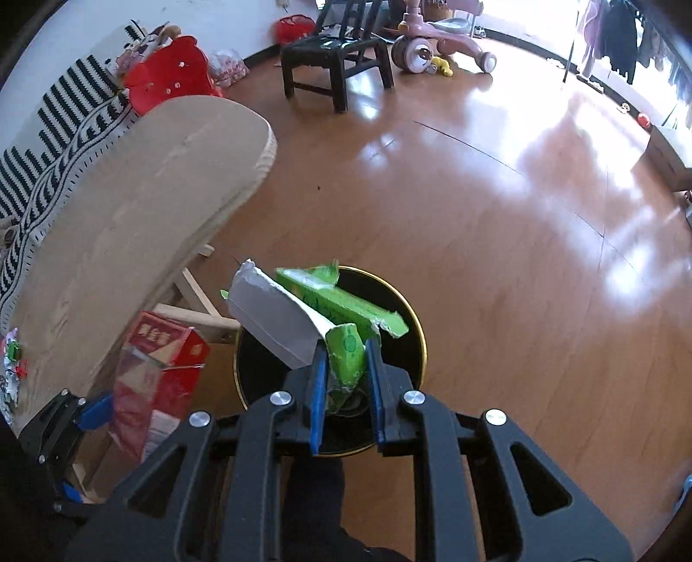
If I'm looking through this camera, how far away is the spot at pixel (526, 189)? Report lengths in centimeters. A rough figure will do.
About 69 cm from the camera.
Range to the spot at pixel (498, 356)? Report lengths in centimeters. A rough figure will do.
Close to 52 cm.
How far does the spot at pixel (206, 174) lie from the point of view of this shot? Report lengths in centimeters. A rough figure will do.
Its depth is about 20 cm.
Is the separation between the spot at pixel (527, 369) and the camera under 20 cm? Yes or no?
No
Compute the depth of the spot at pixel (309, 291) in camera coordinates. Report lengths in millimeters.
That's 148 mm.
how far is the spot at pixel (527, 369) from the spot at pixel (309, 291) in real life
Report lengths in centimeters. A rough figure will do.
Roughly 59 cm.
